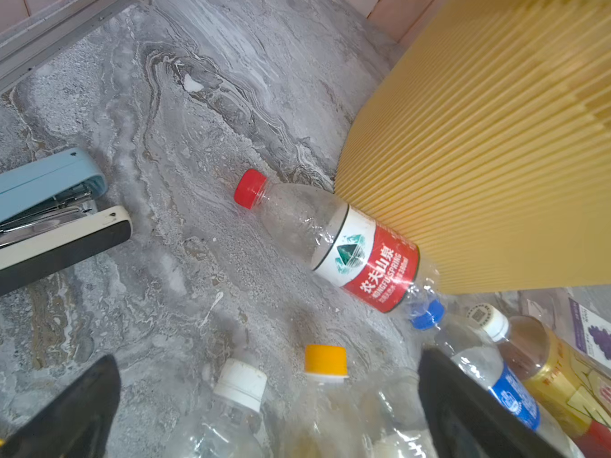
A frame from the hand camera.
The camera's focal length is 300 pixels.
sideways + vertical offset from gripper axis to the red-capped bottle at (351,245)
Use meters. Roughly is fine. right: 0.07 and down: 0.05
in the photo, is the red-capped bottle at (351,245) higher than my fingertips yes
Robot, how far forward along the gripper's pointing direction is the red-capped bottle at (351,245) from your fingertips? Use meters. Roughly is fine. 0.13
